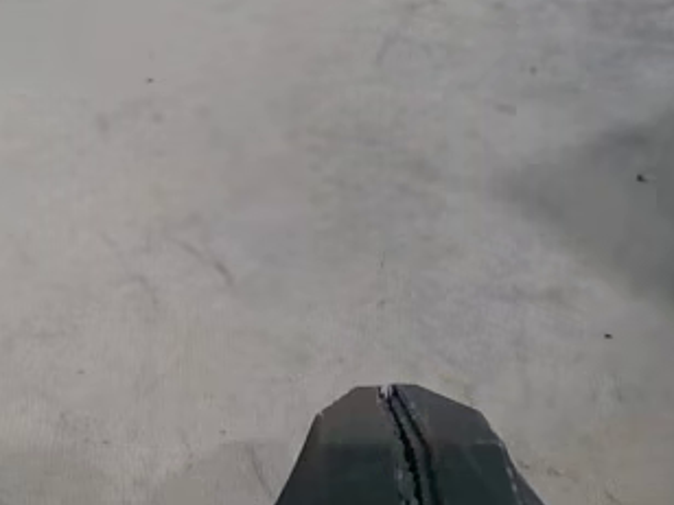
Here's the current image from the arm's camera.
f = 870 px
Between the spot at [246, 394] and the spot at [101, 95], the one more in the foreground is the spot at [246, 394].
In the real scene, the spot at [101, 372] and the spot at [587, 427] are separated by 3.1 inches, point to point.
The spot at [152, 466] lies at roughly 4.9 inches from the camera.
